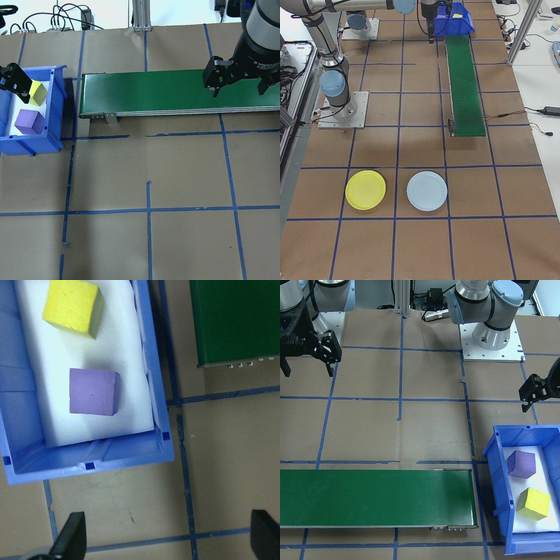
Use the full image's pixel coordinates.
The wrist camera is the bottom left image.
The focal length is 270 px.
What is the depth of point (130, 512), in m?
0.475
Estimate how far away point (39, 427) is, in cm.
41.3
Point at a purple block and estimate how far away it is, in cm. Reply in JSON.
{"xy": [94, 391], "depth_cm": 35.9}
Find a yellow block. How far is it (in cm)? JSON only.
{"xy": [71, 307], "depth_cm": 34.7}
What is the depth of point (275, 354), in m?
0.381
